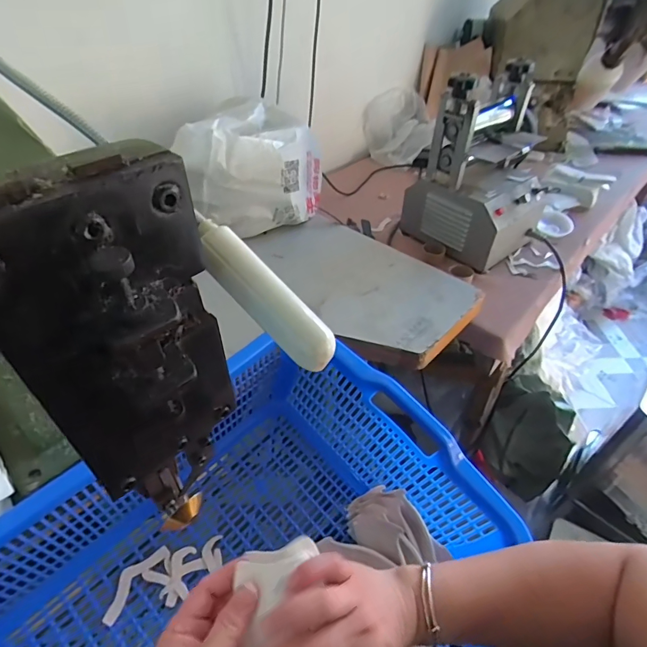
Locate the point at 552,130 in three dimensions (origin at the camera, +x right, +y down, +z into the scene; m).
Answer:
(0.634, -0.537, 1.151)

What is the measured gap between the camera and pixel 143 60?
2.154 ft

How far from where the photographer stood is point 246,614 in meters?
0.281

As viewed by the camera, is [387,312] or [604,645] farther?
[387,312]

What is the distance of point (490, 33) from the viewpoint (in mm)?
1126

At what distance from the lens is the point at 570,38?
3.413 feet

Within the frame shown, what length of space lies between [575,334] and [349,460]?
110.6 centimetres

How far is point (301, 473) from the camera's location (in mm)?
589

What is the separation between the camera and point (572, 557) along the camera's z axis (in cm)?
32.3

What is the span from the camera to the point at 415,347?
0.558 metres

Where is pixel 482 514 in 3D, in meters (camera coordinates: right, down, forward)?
(0.186, 0.223, 0.484)

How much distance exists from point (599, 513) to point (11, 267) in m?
1.003

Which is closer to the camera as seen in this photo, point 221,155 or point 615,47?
point 221,155

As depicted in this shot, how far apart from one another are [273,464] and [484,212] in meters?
0.528

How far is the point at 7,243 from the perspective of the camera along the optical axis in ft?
0.374

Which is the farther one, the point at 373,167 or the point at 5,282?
the point at 373,167

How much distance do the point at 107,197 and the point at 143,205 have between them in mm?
12

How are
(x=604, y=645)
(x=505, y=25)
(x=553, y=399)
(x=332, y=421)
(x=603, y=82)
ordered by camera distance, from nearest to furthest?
(x=604, y=645)
(x=332, y=421)
(x=553, y=399)
(x=505, y=25)
(x=603, y=82)

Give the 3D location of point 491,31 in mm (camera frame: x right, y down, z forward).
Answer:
(454, -790, 1123)

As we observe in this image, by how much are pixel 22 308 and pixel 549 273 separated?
0.827 metres

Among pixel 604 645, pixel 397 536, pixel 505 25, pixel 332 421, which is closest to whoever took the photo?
pixel 604 645

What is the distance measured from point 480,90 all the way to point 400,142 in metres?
0.237

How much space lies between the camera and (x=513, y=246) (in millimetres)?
804
